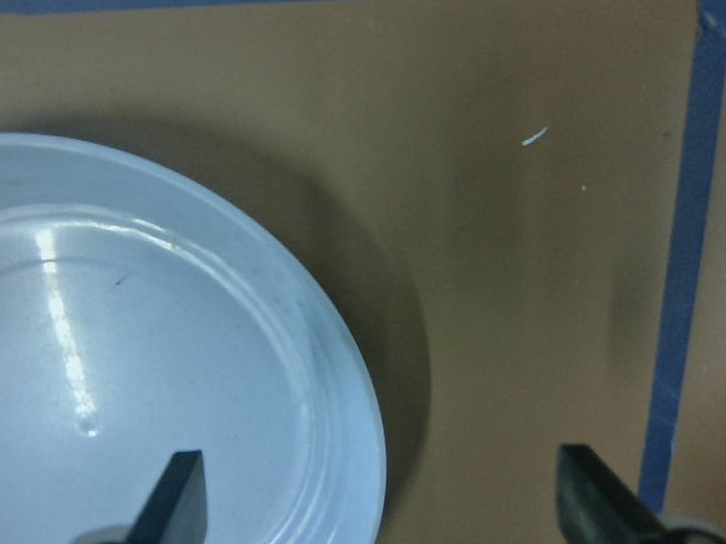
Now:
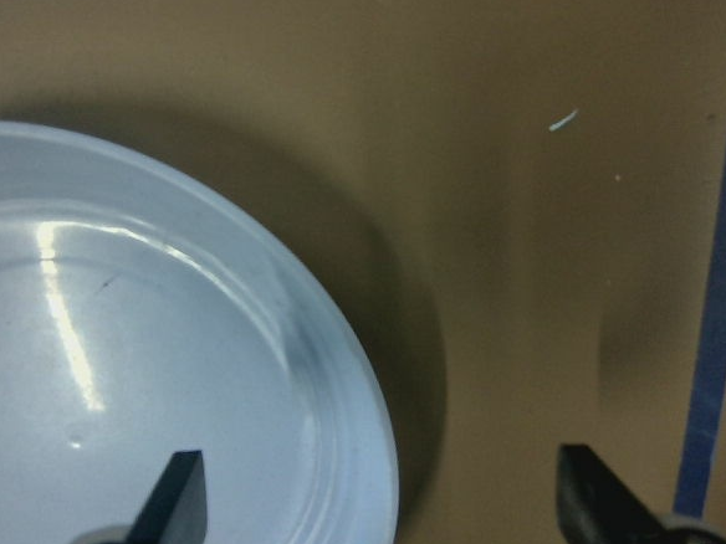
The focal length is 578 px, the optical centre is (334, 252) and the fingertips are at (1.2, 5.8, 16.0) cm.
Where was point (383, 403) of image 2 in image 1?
[372, 391]
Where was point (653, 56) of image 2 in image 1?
[614, 80]
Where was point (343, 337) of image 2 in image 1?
[337, 331]
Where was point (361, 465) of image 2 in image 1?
[352, 449]
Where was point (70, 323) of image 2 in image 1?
[84, 319]
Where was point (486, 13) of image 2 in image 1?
[466, 40]
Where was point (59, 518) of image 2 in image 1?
[70, 501]
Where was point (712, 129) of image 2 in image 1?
[668, 145]
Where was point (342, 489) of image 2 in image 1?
[334, 473]
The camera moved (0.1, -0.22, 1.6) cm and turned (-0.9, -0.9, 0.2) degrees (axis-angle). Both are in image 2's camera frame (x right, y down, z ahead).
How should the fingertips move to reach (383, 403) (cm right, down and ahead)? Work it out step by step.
In image 1: (372, 391)
Lens distortion: small
Corrected for the turn = (372, 391) rotated by (0.9, 0.9, -0.2) degrees = (381, 381)
Disparity in y = 381 - 403 = -22 px
Pixels from centre = 381 - 252 = 129 px
Depth = (focal length * move down - pixels from centre * move ahead) / disparity = (578 * (-0.22) - 129 * 1.6) / (-22) = (-127.16 - 206.4) / (-22) = -333.56 / (-22) = 15.2 cm
Right of the camera = (x - centre x) * depth / focal length = (383 - 334) * 15.2 / 578 = 1.3 cm
Down from the camera = (y - centre y) * depth / focal length = (403 - 252) * 15.2 / 578 = 4.0 cm
Offset = (right, down, depth) - fingertips = (1.3, 4.0, 15.2) - (1.2, 5.8, 16.0) = (0.1, -1.8, -0.8) cm
If I closed now, would that point be between the fingertips? no
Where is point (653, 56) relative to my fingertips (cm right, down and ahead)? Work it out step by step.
In image 1: (614, 80)
Lens distortion: small
Corrected for the turn = (614, 80) rotated by (0.9, 0.9, -0.2) degrees = (626, 68)
Disparity in x = 626 - 653 = -27 px
Pixels from centre = 626 - 334 = 292 px
Depth = (focal length * move right - pixels from centre * move ahead) / disparity = (578 * 0.1 - 292 * 1.6) / (-27) = (57.8 - 467.2) / (-27) = -409.4 / (-27) = 15.2 cm
Right of the camera = (x - centre x) * depth / focal length = (653 - 334) * 15.2 / 578 = 8.4 cm
Down from the camera = (y - centre y) * depth / focal length = (56 - 252) * 15.2 / 578 = -5.2 cm
Offset = (right, down, depth) - fingertips = (8.4, -5.2, 15.2) - (1.2, 5.8, 16.0) = (7.2, -11.0, -0.8) cm
If I closed now, would that point be between the fingertips? no
